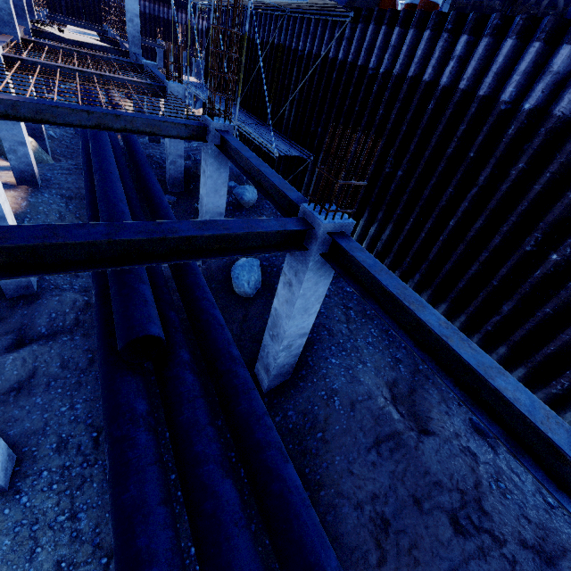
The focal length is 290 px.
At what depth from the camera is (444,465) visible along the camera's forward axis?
16.7 ft

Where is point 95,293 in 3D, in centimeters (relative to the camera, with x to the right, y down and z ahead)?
(-390, 16, 585)

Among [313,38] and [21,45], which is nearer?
[313,38]

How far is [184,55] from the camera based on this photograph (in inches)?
997

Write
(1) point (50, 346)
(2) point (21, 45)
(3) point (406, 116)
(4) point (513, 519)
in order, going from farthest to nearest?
1. (2) point (21, 45)
2. (3) point (406, 116)
3. (1) point (50, 346)
4. (4) point (513, 519)

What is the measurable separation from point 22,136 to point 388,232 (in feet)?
39.3

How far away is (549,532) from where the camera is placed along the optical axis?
4.45 meters

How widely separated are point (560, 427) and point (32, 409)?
7993mm

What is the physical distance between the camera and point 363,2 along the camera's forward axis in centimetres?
912

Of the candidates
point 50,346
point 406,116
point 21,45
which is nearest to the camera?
point 50,346

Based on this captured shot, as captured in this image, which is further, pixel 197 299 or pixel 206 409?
pixel 197 299

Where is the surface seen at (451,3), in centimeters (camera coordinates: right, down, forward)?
(396, -672, 679)

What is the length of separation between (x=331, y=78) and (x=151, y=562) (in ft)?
40.0

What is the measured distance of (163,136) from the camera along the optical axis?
6.89m

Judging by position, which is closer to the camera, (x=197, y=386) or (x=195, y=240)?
(x=195, y=240)

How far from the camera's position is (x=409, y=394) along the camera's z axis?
250 inches

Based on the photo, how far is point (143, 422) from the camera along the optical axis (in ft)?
13.5

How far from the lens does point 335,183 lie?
1002 centimetres

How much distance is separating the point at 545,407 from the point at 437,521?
3525 millimetres

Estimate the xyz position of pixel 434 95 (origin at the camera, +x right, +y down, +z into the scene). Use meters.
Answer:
(3.50, -4.49, 6.73)

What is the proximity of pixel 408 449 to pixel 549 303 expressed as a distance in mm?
3845

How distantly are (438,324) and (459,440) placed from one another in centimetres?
388

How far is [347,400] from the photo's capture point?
5969 mm
